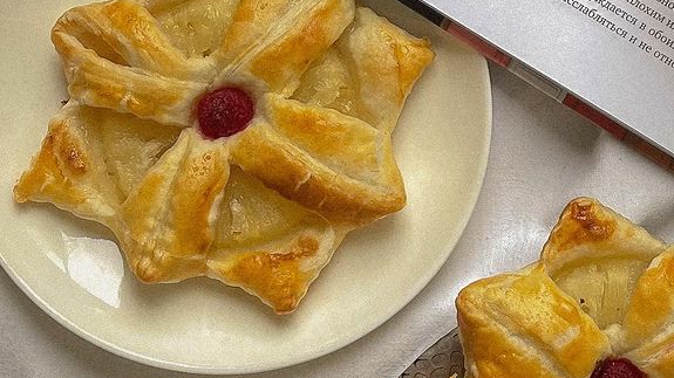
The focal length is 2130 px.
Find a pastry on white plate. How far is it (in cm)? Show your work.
Pixel: (226, 118)
Endpoints: (19, 180), (424, 68)
Size in the image = sqrt((424 - 19)^2 + (180 - 68)^2) = 420 px
Real size ≈ 11.3 cm
Distance from the camera = focal length * real size / size in the image = 2130 * 11.3 / 420 = 57.3 cm
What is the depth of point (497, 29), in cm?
58.9
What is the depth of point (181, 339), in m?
0.580
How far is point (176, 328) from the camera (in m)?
0.581
